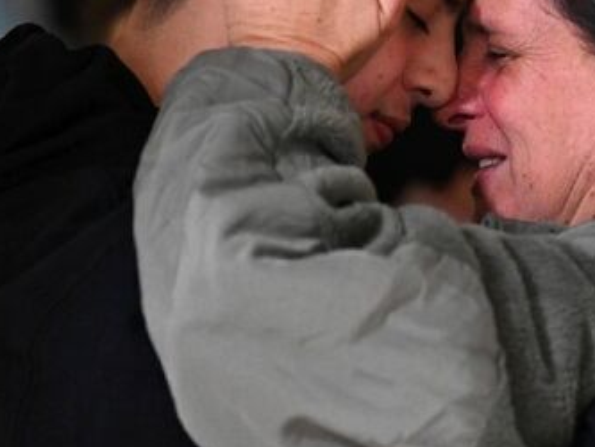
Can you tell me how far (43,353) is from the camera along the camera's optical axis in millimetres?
2431

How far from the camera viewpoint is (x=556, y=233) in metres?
2.68

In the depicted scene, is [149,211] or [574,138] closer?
[149,211]

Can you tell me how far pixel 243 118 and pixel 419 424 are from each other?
0.20 metres

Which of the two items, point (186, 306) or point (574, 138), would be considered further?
point (574, 138)

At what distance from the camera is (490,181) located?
9.94ft

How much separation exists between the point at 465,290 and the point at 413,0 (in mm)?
509

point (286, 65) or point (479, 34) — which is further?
point (479, 34)

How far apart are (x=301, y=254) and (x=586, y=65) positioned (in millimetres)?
687

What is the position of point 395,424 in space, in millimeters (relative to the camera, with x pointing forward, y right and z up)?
(2253, 51, -104)

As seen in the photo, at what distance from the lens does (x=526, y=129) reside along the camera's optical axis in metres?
2.95

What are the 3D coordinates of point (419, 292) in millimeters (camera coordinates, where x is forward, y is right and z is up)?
(2259, 63, -36)

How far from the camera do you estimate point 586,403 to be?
7.89ft

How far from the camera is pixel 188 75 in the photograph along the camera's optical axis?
2440 millimetres

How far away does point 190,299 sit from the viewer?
7.35 ft

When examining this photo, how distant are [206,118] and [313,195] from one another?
0.09 meters

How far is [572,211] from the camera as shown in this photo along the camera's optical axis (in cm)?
295

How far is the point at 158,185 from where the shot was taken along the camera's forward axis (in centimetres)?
234

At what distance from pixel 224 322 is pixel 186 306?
0.02 metres

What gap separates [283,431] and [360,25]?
0.33 m

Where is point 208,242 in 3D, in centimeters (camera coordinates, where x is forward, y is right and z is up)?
(223, -5, -1)
